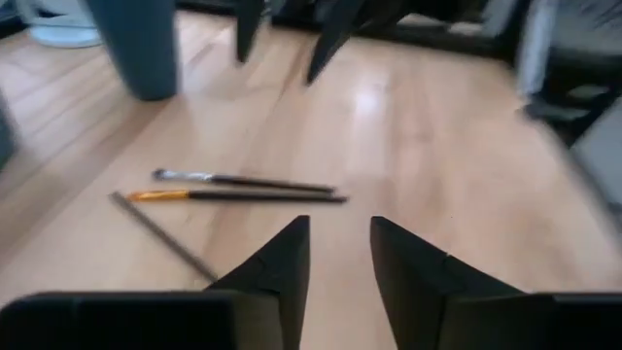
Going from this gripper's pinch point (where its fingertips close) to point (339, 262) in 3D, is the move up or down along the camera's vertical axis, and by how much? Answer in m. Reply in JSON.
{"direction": "down", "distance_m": 0.041}

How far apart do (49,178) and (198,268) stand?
158 mm

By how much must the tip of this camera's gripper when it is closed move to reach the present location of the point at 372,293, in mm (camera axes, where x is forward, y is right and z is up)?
(99, 29, -57)

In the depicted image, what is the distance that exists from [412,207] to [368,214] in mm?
41

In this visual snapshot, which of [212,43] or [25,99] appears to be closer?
[25,99]

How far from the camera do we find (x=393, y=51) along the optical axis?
51.7 centimetres

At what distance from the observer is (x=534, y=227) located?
26.4 centimetres

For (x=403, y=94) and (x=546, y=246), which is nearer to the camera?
(x=546, y=246)

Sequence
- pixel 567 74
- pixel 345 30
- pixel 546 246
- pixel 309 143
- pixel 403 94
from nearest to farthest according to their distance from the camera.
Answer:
1. pixel 345 30
2. pixel 546 246
3. pixel 309 143
4. pixel 403 94
5. pixel 567 74

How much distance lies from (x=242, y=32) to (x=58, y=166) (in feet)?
0.728

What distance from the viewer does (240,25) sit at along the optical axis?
150 millimetres

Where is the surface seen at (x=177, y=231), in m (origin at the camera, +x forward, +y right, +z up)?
(0.228, -0.099, -0.039)

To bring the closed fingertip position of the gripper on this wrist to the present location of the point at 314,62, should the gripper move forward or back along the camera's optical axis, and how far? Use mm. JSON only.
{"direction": "forward", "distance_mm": 44}

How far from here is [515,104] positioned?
0.426m

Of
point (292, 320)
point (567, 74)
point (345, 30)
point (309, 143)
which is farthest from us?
point (567, 74)

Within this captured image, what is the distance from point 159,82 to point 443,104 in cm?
34.1

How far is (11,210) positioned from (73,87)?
0.188m

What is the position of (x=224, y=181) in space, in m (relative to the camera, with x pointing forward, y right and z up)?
(0.268, -0.076, -0.003)

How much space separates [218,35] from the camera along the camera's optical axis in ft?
1.628

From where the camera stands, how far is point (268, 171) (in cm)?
28.4

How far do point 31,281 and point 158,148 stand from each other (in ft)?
0.457

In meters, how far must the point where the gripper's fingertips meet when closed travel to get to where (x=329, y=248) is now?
0.125

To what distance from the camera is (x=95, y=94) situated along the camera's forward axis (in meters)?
0.348

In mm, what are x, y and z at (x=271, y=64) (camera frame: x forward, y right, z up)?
(440, -59, 159)

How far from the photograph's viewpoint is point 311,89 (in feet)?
1.307

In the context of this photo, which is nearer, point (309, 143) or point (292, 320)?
point (292, 320)

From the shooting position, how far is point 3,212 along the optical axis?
226mm
